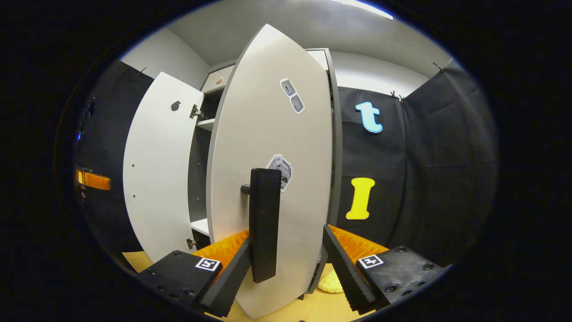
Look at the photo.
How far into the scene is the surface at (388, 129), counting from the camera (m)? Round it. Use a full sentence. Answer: The distance between the lens and the surface at (388, 129) is 0.80 m.
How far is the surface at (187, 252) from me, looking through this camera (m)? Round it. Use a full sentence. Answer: Looking through the camera, the surface at (187, 252) is about 0.36 m away.
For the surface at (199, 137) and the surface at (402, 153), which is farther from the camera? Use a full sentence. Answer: Looking at the surface at (199, 137) and the surface at (402, 153), the one further back is the surface at (402, 153).
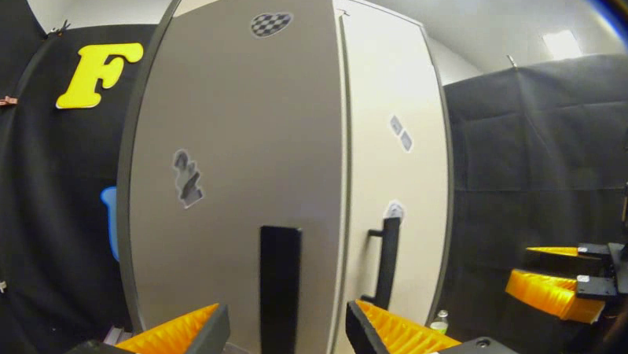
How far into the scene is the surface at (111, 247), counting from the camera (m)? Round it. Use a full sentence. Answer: The distance between the lens and the surface at (111, 247) is 0.58 m.
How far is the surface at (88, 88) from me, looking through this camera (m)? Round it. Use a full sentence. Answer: Looking through the camera, the surface at (88, 88) is about 0.55 m away.
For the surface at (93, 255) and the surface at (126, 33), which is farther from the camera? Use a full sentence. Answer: Looking at the surface at (93, 255) and the surface at (126, 33), the one further back is the surface at (126, 33).
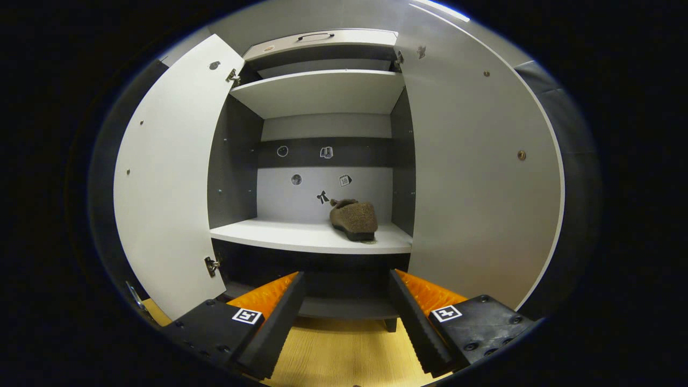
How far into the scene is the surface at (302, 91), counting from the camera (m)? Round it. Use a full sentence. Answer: The distance between the lens and the surface at (302, 91) is 0.40 m.
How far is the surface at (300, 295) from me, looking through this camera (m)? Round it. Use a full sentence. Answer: Looking through the camera, the surface at (300, 295) is about 0.12 m away.
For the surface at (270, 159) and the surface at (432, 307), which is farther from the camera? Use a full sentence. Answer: Looking at the surface at (270, 159) and the surface at (432, 307), the one further back is the surface at (270, 159).
